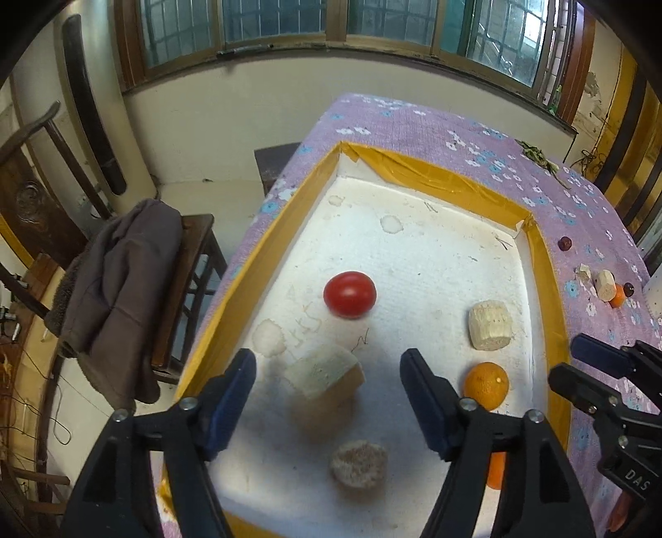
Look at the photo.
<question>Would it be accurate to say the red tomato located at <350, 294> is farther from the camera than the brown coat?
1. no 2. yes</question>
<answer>1</answer>
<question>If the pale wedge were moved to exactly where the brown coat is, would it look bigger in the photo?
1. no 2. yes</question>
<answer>1</answer>
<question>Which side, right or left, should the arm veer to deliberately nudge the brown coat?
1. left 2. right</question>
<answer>1</answer>
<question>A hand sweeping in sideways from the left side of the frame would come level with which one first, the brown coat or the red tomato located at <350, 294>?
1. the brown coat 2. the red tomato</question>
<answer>1</answer>
